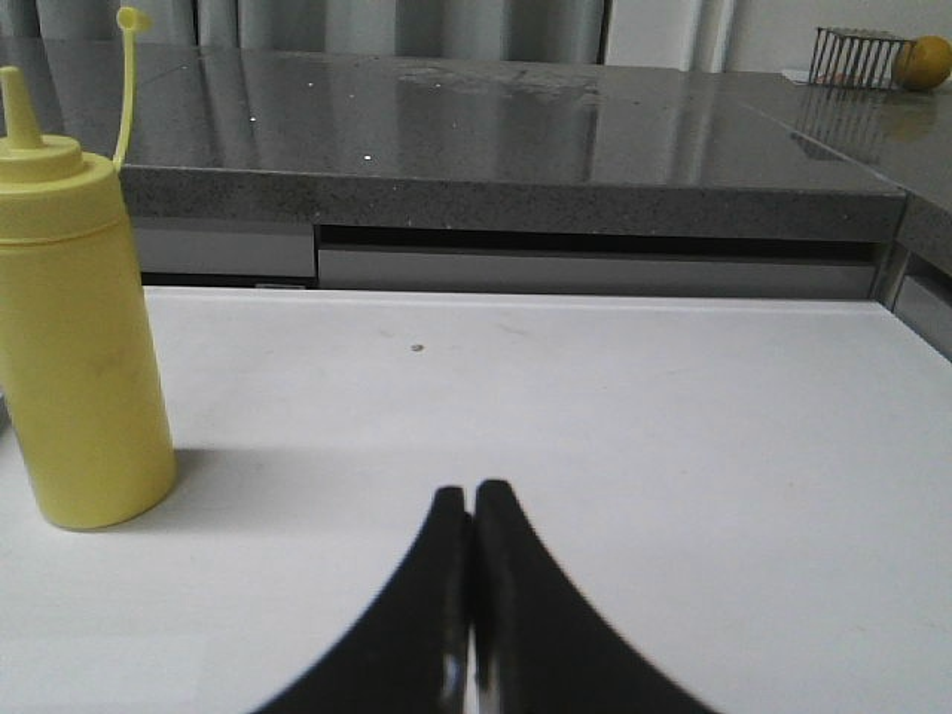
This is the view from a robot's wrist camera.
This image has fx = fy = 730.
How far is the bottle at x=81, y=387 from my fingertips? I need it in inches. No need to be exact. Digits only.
10

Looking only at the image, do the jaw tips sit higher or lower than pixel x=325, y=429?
lower

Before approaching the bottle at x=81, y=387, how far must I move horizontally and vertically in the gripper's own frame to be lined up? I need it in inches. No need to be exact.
7 left; 2 down

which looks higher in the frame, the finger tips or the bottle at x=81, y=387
the bottle at x=81, y=387

